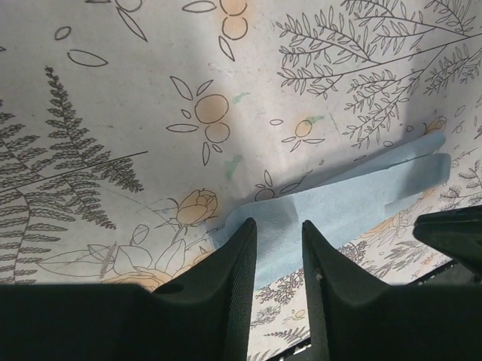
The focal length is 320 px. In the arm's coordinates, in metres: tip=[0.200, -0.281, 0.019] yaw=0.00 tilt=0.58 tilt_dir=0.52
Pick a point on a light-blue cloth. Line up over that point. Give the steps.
Light-blue cloth: pixel (346, 206)
Going straight down, the gripper lands at: (269, 211)
Gap right in the image ~ 0.046 m
Gap up in the image ~ -0.013 m
Image right, in the arm's axes = (cos(yaw), sin(yaw)) = (cos(0.00), sin(0.00)) = (1.000, 0.000)
Image up, in the arm's axes = (-sin(yaw), cos(yaw)) = (0.000, 1.000)
Move = gap right * image right + gap up * image up = 0.046 * (1.000, 0.000) + (-0.013) * (0.000, 1.000) = (0.046, -0.013) m
Target = tip + move = (0.200, -0.281) + (0.046, -0.013) = (0.246, -0.294) m
Distance to move = sqrt(0.046**2 + (-0.013)**2) = 0.048 m
Lined up before moving (within 0.02 m)? 0.048 >= 0.02, so no
